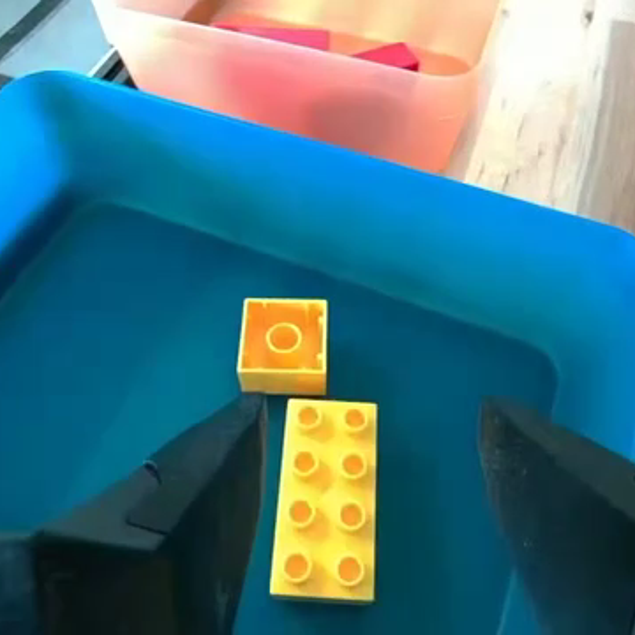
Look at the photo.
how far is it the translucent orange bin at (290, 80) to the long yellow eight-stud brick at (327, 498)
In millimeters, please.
approx 177 millimeters
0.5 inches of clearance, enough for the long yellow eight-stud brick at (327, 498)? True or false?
false
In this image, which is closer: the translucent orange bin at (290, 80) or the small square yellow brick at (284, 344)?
The small square yellow brick, I think.
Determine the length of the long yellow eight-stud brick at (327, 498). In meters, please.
around 0.063 meters
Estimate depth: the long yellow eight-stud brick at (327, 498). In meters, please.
Close to 0.184 meters.
